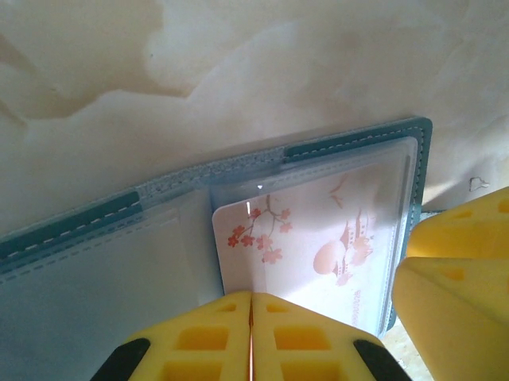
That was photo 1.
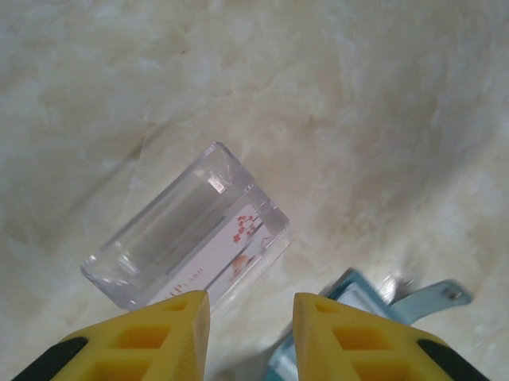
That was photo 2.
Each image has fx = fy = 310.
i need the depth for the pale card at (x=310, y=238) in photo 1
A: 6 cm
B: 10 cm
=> B: 10 cm
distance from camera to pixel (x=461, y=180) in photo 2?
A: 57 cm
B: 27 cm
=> B: 27 cm
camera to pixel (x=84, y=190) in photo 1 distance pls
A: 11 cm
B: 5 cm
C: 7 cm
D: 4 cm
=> C: 7 cm
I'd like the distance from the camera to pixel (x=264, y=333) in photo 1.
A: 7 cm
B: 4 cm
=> A: 7 cm
